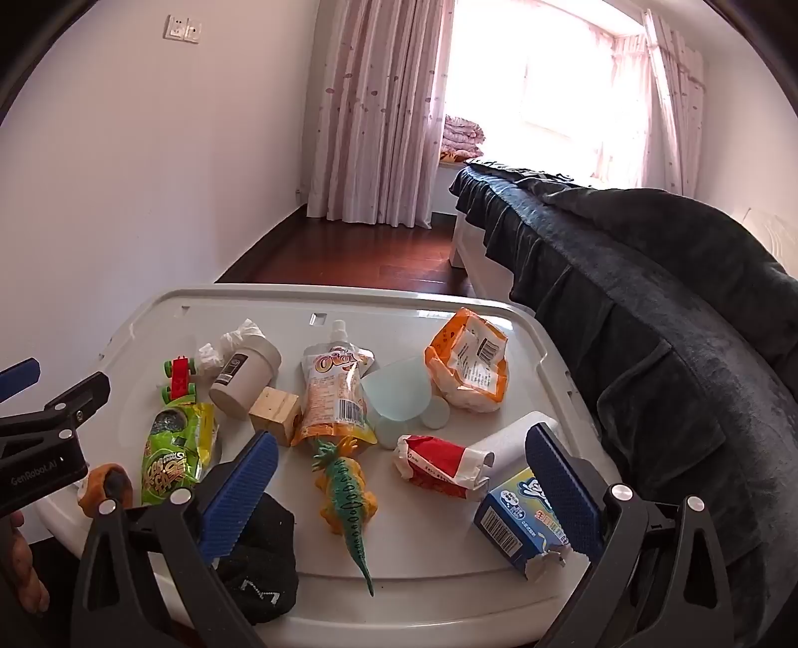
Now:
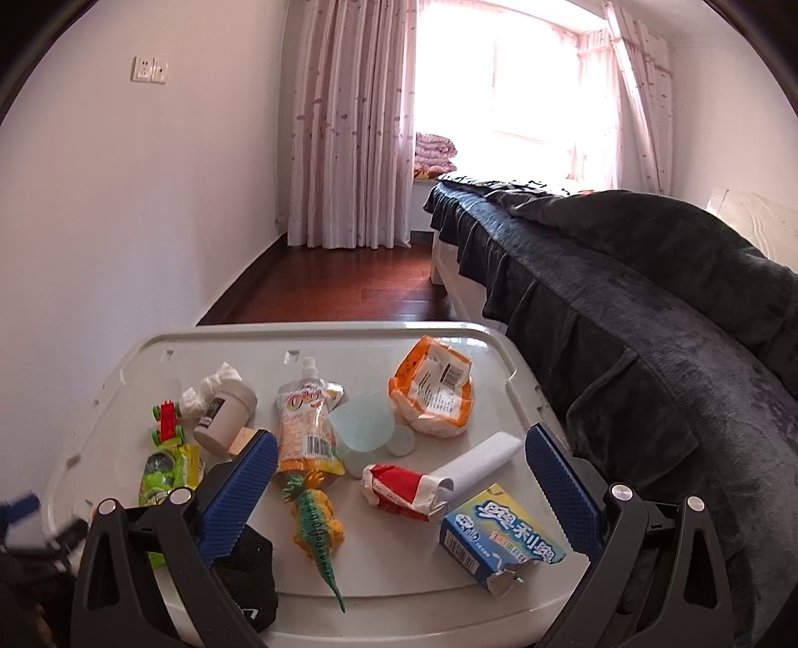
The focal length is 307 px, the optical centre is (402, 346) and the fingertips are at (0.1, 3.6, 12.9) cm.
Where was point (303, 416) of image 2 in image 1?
[334, 379]
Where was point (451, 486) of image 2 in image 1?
[491, 461]
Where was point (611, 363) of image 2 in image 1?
[645, 354]
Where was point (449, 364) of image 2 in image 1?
[485, 338]
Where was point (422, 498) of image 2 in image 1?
[466, 472]
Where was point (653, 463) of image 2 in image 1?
[679, 456]
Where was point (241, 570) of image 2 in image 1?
[261, 547]
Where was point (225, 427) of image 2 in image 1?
[245, 386]
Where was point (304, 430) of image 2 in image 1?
[336, 394]
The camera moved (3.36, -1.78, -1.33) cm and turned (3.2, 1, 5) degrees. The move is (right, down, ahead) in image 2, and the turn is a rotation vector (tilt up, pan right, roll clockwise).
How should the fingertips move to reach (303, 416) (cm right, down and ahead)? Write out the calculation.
Match in image 1: (334, 379)
Lens distortion: too large to triangulate
Depth by eye ≈ 28.4 cm
Right of the camera ≈ -9.6 cm
Down from the camera ≈ 6.9 cm
From the fingertips = (right, down, depth) − fingertips = (-9.6, 6.9, 28.4) − (0.1, 3.6, 12.9) = (-9.7, 3.3, 15.5) cm
Would closing now pinch that exact spot? no
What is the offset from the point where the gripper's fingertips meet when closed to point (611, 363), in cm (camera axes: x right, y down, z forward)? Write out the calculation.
Match in image 1: (645, 354)
Lens distortion: too large to triangulate
Depth by eye ≈ 26.6 cm
Right of the camera ≈ 21.9 cm
Down from the camera ≈ 1.8 cm
From the fingertips = (right, down, depth) − fingertips = (21.9, 1.8, 26.6) − (0.1, 3.6, 12.9) = (21.8, -1.8, 13.7) cm
Would closing now pinch that exact spot? no
